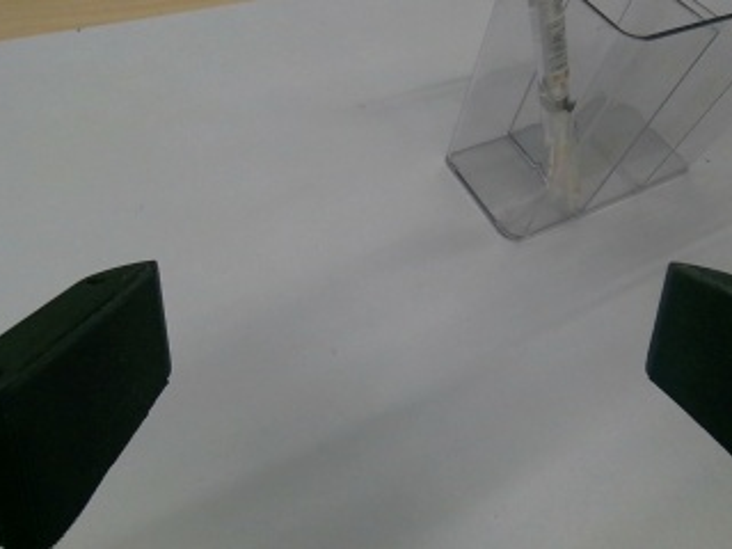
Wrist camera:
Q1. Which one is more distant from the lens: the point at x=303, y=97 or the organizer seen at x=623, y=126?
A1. The point at x=303, y=97.

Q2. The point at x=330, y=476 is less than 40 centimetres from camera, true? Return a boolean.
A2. True

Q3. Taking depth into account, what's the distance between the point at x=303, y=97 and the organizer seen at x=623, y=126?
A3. Roughly 15.6 centimetres.

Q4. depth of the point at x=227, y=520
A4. Roughly 15.4 centimetres.

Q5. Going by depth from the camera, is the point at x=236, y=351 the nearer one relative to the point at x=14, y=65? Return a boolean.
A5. True

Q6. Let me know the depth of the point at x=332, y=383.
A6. Roughly 18.1 centimetres.

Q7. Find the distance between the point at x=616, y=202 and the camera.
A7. Roughly 24.3 centimetres.

